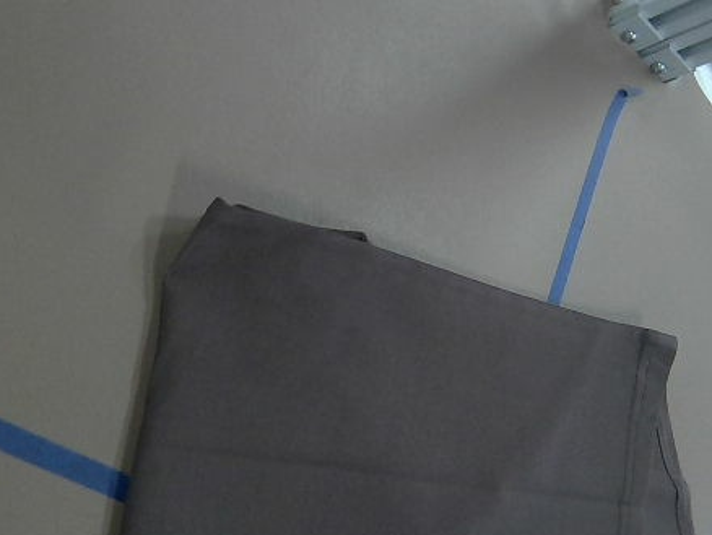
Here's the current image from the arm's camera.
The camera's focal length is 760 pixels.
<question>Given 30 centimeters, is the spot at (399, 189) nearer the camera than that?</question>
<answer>No</answer>
